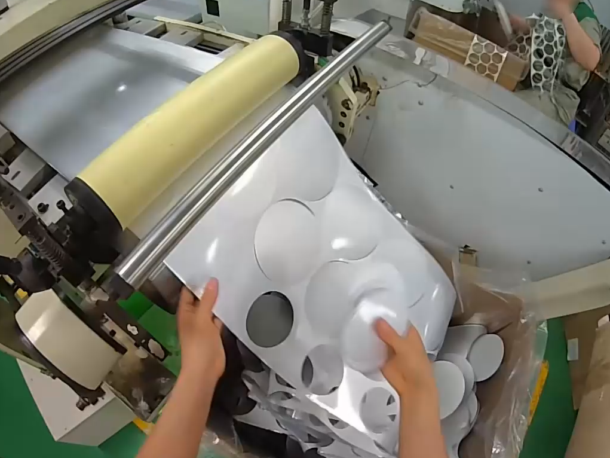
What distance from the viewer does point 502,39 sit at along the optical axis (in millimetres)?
1563

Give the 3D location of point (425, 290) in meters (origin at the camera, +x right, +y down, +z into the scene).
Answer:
(0.234, 0.117, 0.682)

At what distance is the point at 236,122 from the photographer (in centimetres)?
44.6

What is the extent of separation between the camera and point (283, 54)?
0.50 meters

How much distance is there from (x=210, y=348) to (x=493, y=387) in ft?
2.15

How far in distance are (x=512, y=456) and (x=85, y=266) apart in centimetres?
75.8

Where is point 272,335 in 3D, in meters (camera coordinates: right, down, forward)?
(-0.069, 0.232, 0.777)

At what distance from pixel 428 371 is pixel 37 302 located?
503 mm

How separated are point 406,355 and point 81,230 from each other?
414 mm

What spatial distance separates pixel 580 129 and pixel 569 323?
1384 mm

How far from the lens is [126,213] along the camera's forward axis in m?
0.37

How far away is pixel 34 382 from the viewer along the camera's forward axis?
919 millimetres

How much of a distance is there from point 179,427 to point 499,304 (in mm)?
689

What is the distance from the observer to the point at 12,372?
1.36m

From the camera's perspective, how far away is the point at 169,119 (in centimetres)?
39.1

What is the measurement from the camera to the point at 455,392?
0.60 m

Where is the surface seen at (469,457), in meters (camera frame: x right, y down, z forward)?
(0.358, 0.469, 0.607)

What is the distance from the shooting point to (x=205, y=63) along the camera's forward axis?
2.013ft
